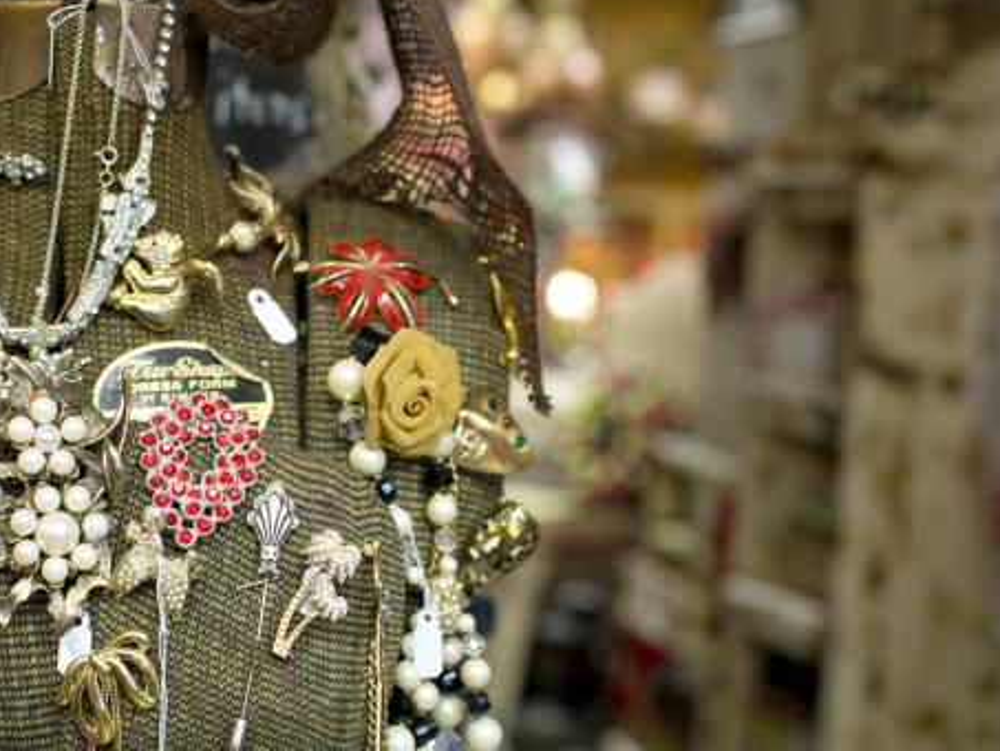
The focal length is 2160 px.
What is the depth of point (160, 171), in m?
0.788
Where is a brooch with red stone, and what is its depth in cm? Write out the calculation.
Location: (188, 489)
Endpoints: (126, 593), (224, 396)
Apparent size = √((224 - 126)² + (593 - 396)²) = 220 px
Actual size ≈ 7.5 cm
Distance = focal length × actual size / apparent size = 2160 × 7.5 / 220 = 73.6 cm
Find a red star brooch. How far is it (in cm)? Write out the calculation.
Location: (374, 283)
Endpoints: (312, 270), (455, 301)
Apparent size = √((455 - 312)² + (301 - 270)²) = 146 px
Actual size ≈ 5.4 cm
Distance = focal length × actual size / apparent size = 2160 × 5.4 / 146 = 79.9 cm
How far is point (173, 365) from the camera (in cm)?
75.4
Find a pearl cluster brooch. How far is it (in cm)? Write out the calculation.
Location: (38, 495)
Endpoints: (43, 365), (58, 628)
Apparent size = √((58 - 43)² + (628 - 365)²) = 263 px
Actual size ≈ 8.7 cm
Distance = focal length × actual size / apparent size = 2160 × 8.7 / 263 = 71.5 cm
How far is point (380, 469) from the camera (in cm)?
78.3
